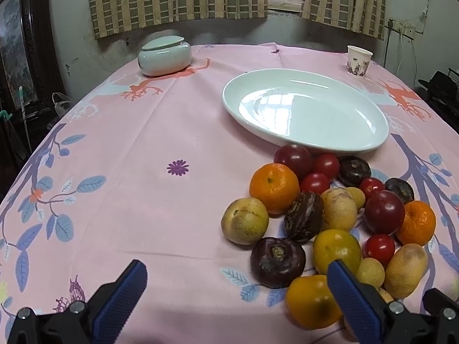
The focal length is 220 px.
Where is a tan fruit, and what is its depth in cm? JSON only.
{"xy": [245, 221], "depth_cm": 15.9}
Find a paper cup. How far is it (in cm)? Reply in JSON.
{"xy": [358, 57], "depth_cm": 41.4}
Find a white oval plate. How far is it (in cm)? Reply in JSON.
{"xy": [285, 107], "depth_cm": 32.1}
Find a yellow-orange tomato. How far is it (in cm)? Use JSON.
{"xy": [312, 305], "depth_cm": 12.1}
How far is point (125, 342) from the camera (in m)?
0.123
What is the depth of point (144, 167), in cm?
24.1
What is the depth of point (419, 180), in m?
0.230
